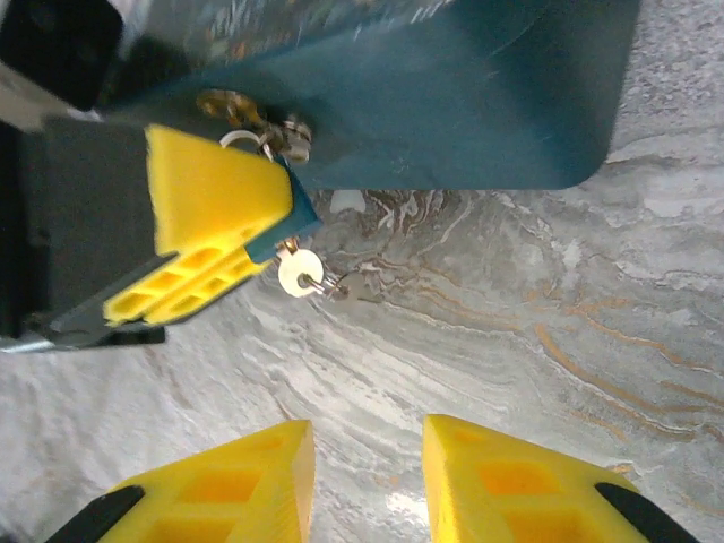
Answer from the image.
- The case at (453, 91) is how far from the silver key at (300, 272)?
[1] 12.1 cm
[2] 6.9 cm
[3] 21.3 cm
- [2]
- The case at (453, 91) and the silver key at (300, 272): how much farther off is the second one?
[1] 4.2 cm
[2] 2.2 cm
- [1]
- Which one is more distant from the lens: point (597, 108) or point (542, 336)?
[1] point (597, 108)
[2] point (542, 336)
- [2]
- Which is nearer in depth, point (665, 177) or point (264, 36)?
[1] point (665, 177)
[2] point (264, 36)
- [2]
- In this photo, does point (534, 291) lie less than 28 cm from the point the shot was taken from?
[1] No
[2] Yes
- [2]
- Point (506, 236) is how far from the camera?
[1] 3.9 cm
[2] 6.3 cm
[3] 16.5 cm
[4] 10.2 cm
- [3]
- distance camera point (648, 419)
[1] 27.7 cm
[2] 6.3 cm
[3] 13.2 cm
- [3]
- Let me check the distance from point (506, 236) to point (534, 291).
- 2.3 cm
